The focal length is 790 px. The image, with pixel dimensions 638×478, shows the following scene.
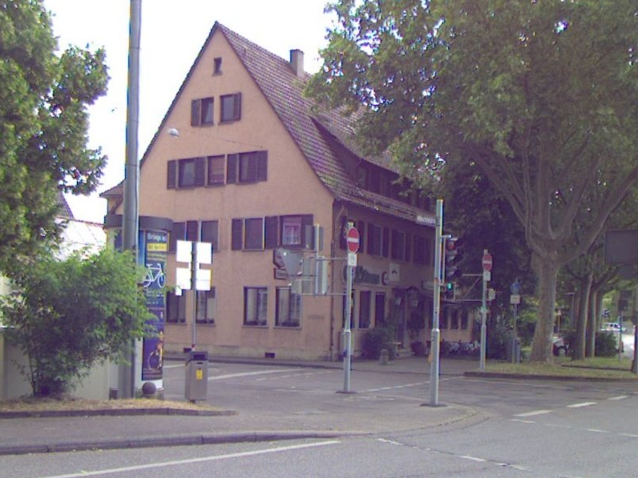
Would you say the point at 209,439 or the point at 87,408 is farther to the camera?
the point at 87,408

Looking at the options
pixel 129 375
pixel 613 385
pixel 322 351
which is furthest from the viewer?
pixel 322 351

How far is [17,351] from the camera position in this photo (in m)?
13.0

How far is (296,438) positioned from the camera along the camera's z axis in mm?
10100

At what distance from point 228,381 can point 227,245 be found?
49.3ft

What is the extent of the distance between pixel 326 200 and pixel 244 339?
6.81 m

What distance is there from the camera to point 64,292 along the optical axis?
11489 millimetres

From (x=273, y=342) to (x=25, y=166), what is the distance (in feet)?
72.7

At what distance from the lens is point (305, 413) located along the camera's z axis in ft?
41.6

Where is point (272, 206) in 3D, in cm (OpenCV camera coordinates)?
(-204, -129, 3405)

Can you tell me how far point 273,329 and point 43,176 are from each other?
23.3 m

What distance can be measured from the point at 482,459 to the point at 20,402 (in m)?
6.28

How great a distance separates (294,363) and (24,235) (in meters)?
16.9

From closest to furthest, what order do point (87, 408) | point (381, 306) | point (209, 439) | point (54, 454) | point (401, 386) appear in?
1. point (54, 454)
2. point (209, 439)
3. point (87, 408)
4. point (401, 386)
5. point (381, 306)

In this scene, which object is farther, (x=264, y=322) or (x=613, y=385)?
(x=264, y=322)

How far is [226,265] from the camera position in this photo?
115 feet

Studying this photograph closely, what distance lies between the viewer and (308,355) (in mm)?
31269

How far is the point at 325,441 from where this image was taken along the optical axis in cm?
996

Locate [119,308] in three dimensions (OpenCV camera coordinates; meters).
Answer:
(-3.18, 1.06, 12.29)

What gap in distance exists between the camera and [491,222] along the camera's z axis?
122 ft

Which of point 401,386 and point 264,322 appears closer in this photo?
point 401,386

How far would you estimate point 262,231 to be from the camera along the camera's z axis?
34.2 metres

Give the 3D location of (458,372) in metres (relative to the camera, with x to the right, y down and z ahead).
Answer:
(4.42, 4.13, 25.39)
